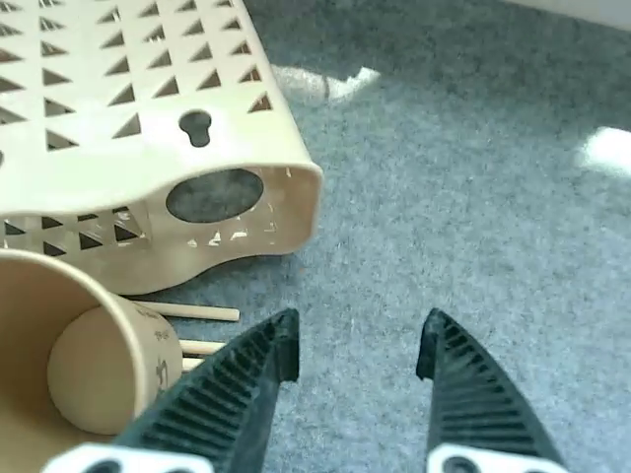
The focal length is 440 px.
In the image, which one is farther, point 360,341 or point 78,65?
point 360,341

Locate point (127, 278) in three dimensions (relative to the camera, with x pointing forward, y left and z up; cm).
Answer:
(20.4, 9.1, -1.9)

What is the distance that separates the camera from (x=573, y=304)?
8.98 inches

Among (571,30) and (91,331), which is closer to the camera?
(91,331)

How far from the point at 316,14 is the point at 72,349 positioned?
0.244 meters

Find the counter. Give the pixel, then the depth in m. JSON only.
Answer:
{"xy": [473, 197], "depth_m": 0.248}

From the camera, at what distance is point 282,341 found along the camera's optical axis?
11.5 centimetres

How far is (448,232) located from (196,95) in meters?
0.144

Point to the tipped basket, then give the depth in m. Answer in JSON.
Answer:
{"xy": [149, 118], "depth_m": 0.157}

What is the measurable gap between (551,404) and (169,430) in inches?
7.37

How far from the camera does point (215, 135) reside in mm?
154

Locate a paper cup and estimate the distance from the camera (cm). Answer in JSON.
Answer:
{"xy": [90, 366], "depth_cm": 18.7}

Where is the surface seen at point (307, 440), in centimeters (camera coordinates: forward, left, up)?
(19.1, 0.9, -8.7)

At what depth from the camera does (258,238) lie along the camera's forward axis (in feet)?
0.712

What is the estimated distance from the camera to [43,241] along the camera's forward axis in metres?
0.206

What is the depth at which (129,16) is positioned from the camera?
0.607 feet

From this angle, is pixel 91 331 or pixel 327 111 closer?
pixel 91 331

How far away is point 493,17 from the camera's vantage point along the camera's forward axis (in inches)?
12.16

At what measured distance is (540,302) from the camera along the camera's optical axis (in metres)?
0.227

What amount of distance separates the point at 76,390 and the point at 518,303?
0.675 feet
